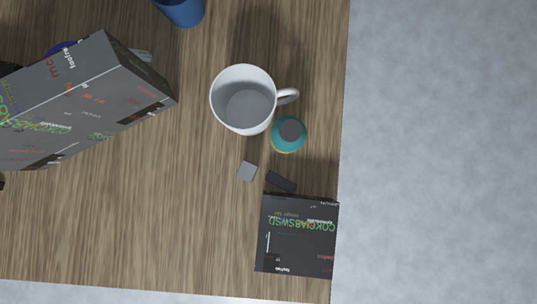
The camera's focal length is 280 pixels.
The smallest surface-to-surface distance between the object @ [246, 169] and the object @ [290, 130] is 4 centimetres.
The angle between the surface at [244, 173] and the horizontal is 0°.
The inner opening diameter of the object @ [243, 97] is 9 centimetres.
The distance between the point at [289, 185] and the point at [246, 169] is 9 centimetres.
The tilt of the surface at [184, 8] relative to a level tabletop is 87°.
